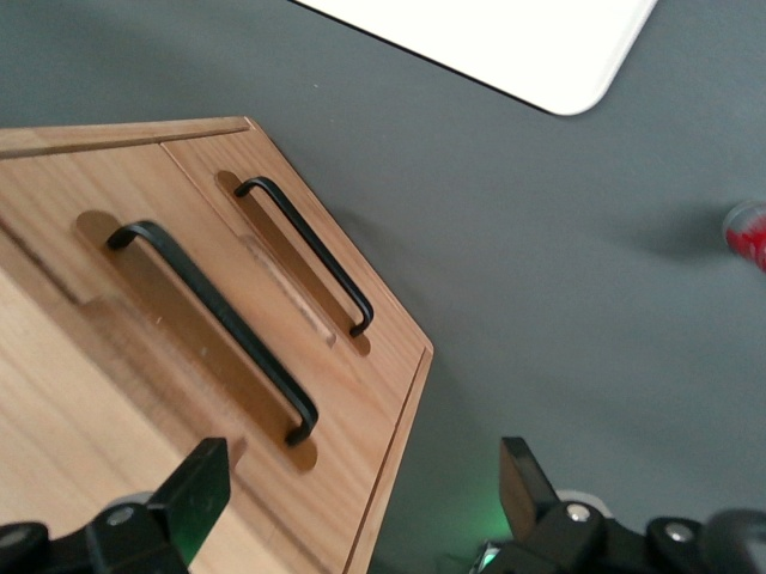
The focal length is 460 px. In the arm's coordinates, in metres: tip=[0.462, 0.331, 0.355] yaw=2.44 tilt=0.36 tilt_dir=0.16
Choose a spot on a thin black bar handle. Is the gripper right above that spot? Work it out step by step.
Thin black bar handle: pixel (158, 238)
Spot straight below the gripper: (463, 203)
Gap right in the picture: about -0.147 m
Gap up in the picture: about 0.037 m (as if seen from straight overhead; perspective puts the point's pixel below the landing spot)
Picture right, in the arm's axes = (cos(yaw), sin(yaw)) = (cos(2.44), sin(2.44)) = (-0.764, 0.645)
Picture up, in the arm's axes = (-sin(yaw), cos(yaw)) = (-0.645, -0.764)
Move = gap right * picture right + gap up * picture up = -0.147 * (-0.764, 0.645) + 0.037 * (-0.645, -0.764) = (0.088, -0.123) m
New position = tip + move = (0.462, 0.331) + (0.088, -0.123) = (0.550, 0.208) m
Length of the move = sqrt(0.088^2 + (-0.123)^2) = 0.151 m
Lined up (within 0.02 m)? 0.151 >= 0.02, so no
